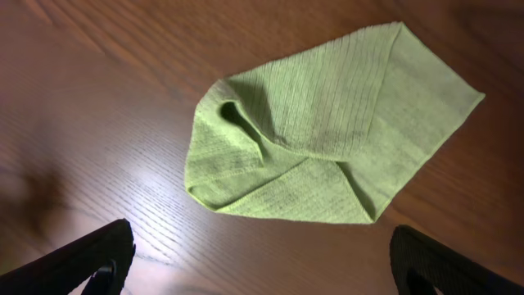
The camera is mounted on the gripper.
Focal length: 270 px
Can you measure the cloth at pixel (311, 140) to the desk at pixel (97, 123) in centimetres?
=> 25.6cm
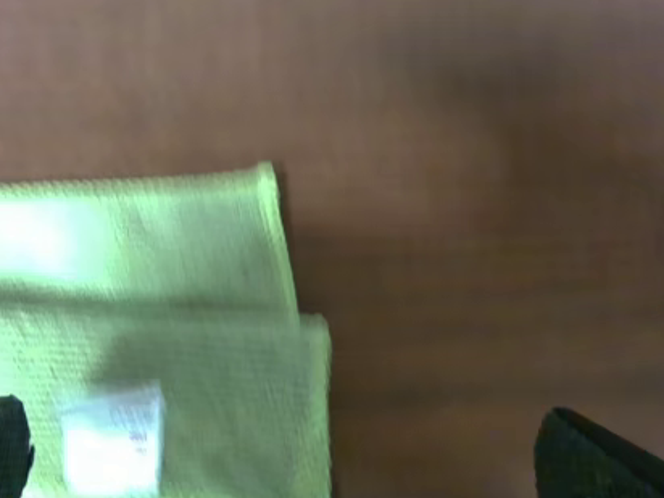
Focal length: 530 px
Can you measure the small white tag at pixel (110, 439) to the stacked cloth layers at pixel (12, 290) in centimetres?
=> 5.1cm
